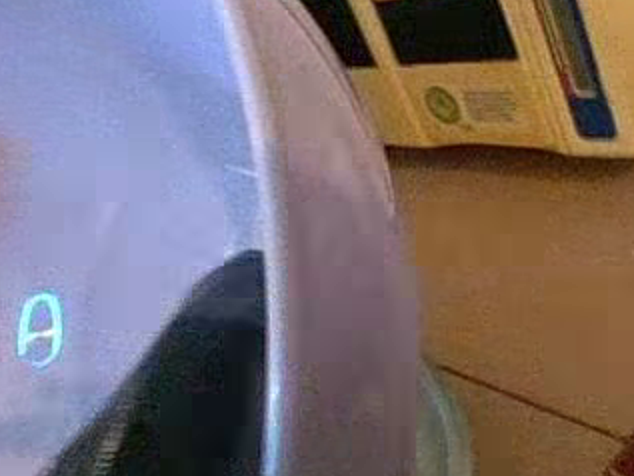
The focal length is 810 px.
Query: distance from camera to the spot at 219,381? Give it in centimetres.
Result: 6.8
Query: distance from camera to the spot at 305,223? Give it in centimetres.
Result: 6.5
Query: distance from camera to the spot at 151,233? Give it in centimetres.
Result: 15.3
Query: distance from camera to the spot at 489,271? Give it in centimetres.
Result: 31.4
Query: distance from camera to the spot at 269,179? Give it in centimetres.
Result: 6.6
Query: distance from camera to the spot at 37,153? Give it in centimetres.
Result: 15.7
